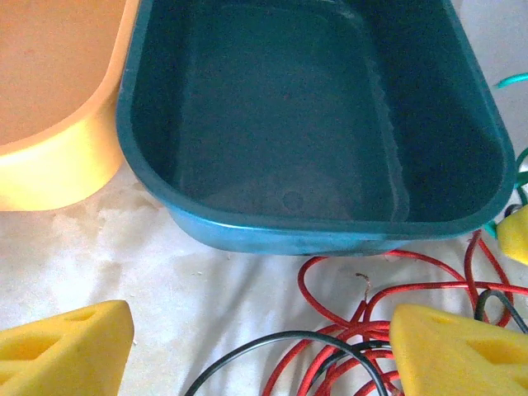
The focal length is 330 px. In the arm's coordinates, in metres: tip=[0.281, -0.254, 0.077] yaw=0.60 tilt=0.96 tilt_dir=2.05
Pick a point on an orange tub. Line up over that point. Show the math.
Orange tub: at (63, 47)
Spot straight below the gripper: (235, 340)
Offset right in the image ≈ -0.122 m
Offset up in the image ≈ 0.172 m
Image right, in the arm's axes = (cos(yaw), sin(yaw)) = (cos(0.60), sin(0.60)) = (0.825, 0.565)
Image up, in the arm's axes = (-sin(yaw), cos(yaw)) = (-0.565, 0.825)
Move = offset right × image right + offset up × image up = -0.122 × (0.825, 0.565) + 0.172 × (-0.565, 0.825) = (-0.198, 0.073) m
New position = tip + move = (0.281, -0.254) + (-0.198, 0.073) = (0.083, -0.181) m
Length of the move = √((-0.198)² + 0.073²) = 0.211 m
Lined up before moving (within 0.02 m)? 0.211 ≥ 0.02, so no
